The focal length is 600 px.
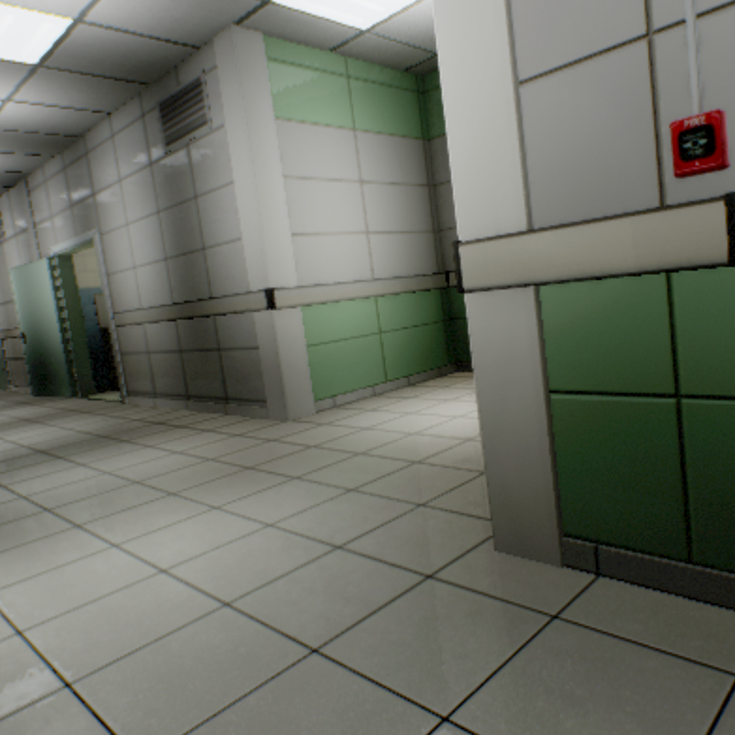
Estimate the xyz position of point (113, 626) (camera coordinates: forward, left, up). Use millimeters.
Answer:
(2152, 838, -866)

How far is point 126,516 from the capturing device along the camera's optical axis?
3346 millimetres

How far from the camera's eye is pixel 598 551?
1.92 meters

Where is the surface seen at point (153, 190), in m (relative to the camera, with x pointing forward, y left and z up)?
(6.47, 2.19, 1.86)

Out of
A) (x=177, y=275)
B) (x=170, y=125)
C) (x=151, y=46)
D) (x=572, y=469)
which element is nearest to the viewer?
(x=572, y=469)

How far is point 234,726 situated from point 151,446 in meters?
3.80

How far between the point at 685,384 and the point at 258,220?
13.5 ft

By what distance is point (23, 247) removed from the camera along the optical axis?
1005 cm

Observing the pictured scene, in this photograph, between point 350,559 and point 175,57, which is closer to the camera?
point 350,559

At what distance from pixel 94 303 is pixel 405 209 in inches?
223

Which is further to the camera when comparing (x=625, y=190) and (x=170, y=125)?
(x=170, y=125)

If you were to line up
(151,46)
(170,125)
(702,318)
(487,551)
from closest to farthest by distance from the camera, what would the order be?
(702,318) < (487,551) < (151,46) < (170,125)

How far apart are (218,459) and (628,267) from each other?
3.31 meters

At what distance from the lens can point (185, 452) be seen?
15.4ft

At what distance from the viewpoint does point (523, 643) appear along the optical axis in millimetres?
1653

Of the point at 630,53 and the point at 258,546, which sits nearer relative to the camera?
the point at 630,53

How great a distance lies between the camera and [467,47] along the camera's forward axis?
1.94m

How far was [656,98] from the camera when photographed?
61.0 inches

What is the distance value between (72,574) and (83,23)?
4.15 m

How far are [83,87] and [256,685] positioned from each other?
6079 mm

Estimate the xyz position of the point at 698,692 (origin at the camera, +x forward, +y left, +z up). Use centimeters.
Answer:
(135, -77, -75)

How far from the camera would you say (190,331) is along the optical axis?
640cm

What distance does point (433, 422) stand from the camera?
450 cm
